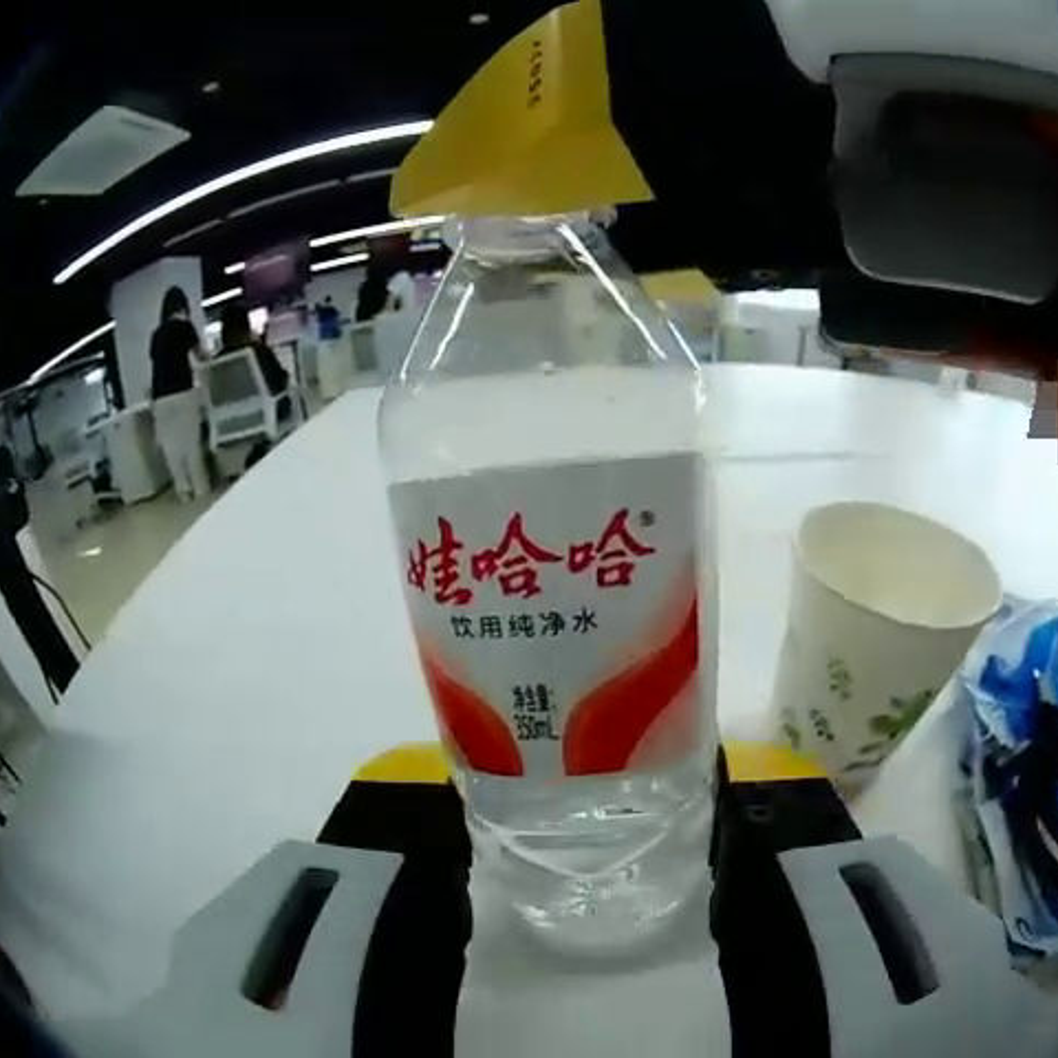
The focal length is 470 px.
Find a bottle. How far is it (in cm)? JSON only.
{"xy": [543, 402], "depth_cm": 6.1}
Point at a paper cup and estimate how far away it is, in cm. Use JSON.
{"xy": [895, 594], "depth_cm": 13.3}
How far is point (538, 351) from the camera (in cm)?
6.3
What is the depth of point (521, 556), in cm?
6.1
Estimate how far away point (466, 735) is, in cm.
7.0
